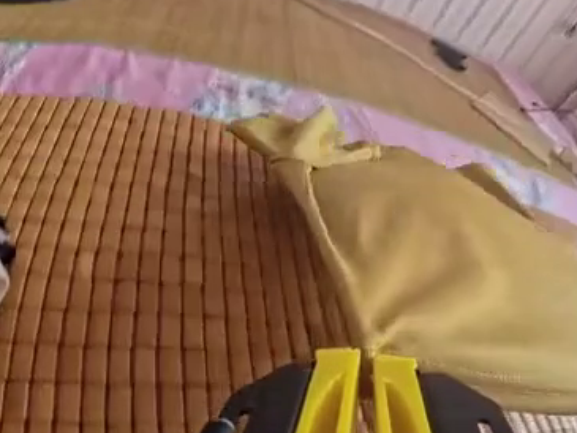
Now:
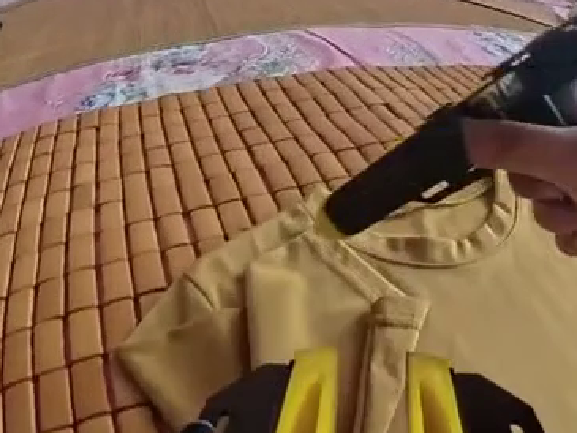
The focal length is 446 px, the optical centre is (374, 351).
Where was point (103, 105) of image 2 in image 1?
[209, 113]
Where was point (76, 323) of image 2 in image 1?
[188, 265]
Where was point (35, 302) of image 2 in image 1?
[161, 242]
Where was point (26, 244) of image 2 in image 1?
[155, 200]
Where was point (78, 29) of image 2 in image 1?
[192, 17]
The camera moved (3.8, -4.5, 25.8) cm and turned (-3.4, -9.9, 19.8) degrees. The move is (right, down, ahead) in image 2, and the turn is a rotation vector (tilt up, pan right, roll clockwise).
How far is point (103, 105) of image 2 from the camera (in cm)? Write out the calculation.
In image 1: (209, 113)
Lens distortion: too large to triangulate
Depth by eye ≈ 43.0 cm
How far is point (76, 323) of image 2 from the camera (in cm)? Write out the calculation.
In image 1: (188, 265)
Lens distortion: too large to triangulate
Depth by eye ≈ 25.3 cm
